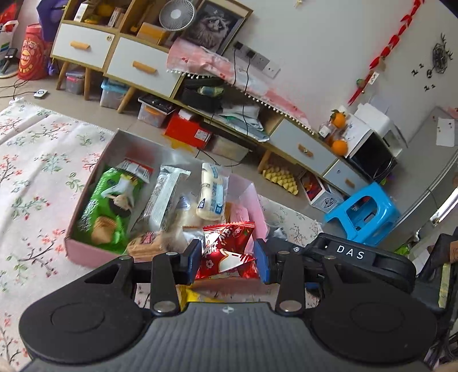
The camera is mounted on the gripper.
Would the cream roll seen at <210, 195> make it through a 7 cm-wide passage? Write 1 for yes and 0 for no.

1

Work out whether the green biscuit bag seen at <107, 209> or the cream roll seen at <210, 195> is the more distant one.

The cream roll sits farther back.

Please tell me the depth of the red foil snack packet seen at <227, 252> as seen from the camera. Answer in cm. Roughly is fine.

It's 14 cm away.

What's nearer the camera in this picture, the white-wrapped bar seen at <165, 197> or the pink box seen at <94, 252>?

That would be the pink box.

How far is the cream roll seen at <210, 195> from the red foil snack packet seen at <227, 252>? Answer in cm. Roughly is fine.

Roughly 16 cm.

